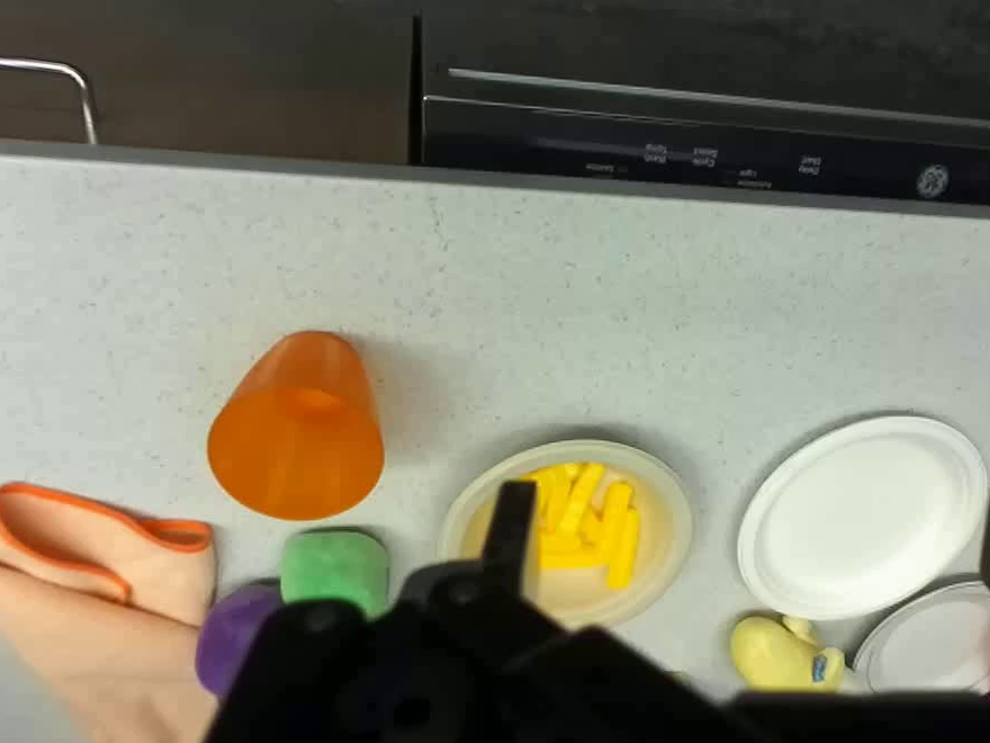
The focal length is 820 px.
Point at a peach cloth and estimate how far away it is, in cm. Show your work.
Location: (97, 608)
Endpoints: (36, 674), (216, 562)
Apparent span = √((216 - 36)² + (674 - 562)²) = 212 px
Actual span ≈ 11.8 cm
Distance = focal length · actual span / apparent span = 820 · 11.8 / 212 = 45.6 cm
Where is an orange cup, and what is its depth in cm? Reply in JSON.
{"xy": [298, 439], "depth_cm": 44.2}
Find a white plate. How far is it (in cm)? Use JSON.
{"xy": [864, 517], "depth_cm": 58.0}
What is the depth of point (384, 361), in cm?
45.4
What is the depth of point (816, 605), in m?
0.600
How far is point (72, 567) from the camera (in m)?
0.471
